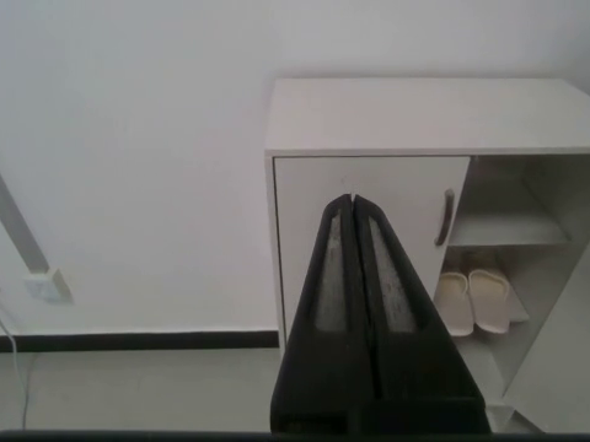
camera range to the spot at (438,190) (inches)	19
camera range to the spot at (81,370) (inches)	42
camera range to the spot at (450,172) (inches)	18
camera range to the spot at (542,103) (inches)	22
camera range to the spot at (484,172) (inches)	31
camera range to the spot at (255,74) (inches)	26
